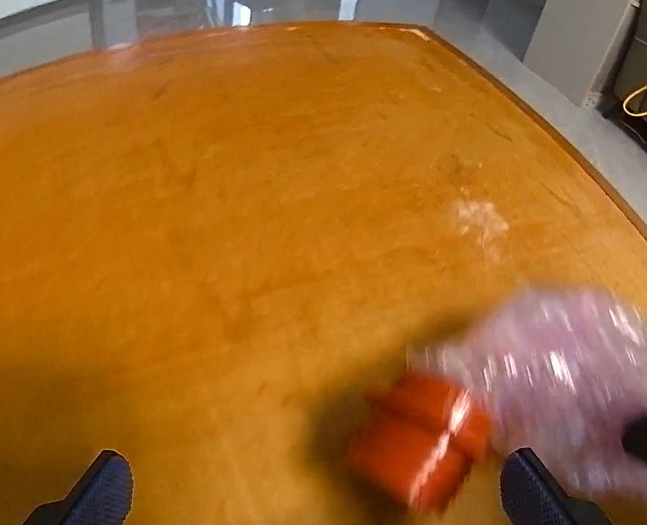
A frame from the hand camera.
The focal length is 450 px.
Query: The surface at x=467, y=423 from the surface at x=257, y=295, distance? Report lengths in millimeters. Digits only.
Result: 95
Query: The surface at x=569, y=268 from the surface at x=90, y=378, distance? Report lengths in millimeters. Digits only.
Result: 231
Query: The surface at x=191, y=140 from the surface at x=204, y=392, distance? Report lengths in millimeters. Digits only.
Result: 153
